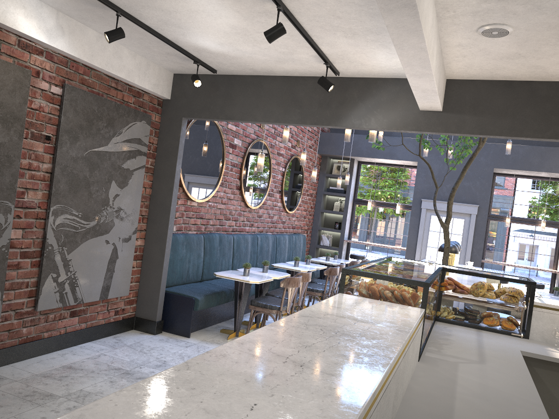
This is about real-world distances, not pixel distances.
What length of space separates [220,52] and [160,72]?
3.62 ft

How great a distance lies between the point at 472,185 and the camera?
9.90 meters

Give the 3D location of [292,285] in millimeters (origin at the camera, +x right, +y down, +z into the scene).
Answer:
(154, 817, 5567)

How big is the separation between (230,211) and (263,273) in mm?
1527

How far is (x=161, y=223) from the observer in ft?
18.2

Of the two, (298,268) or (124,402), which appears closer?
(124,402)

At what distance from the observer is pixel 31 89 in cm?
400

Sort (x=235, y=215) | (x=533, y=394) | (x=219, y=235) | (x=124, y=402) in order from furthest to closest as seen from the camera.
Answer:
(x=235, y=215) → (x=219, y=235) → (x=533, y=394) → (x=124, y=402)

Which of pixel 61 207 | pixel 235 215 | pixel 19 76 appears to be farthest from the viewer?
pixel 235 215

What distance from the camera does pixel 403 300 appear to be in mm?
2785

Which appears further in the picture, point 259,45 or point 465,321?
point 259,45

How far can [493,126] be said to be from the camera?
4306 mm

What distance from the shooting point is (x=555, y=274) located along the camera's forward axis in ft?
32.6

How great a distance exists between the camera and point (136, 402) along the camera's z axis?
1036mm

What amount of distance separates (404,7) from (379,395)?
1.92m

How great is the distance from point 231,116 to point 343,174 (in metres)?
6.68

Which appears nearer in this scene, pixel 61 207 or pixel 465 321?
pixel 465 321

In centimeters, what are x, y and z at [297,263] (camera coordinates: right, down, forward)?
(28, 77, 755)

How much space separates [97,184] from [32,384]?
6.27 feet

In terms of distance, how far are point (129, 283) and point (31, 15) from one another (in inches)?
112

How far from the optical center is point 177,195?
5599mm

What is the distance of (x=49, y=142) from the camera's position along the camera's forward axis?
4233 mm

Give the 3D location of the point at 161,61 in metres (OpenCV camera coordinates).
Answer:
(-1.25, -1.62, 5.15)
